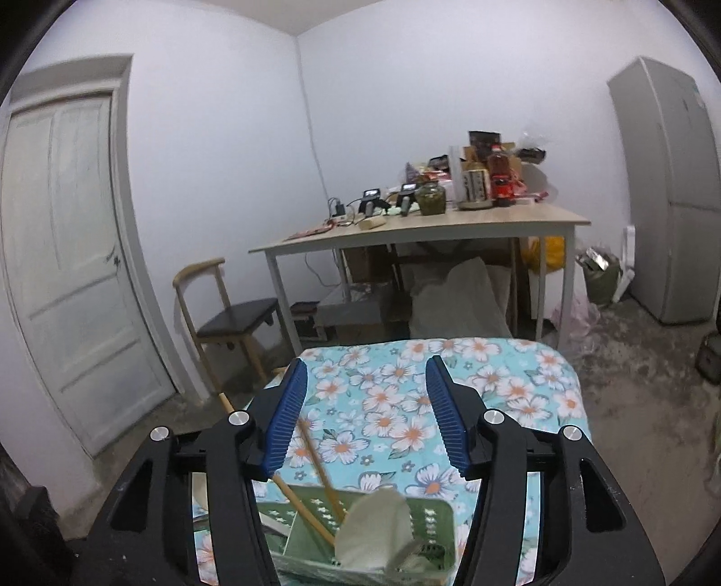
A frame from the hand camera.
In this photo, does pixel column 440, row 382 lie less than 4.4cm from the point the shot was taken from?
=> no
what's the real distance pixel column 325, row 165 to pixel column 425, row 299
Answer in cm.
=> 166.0
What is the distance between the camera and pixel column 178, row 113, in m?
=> 1.036
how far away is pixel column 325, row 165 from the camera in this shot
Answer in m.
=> 2.216
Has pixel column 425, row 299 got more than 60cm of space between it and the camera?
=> yes
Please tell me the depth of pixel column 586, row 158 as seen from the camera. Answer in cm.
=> 131.2
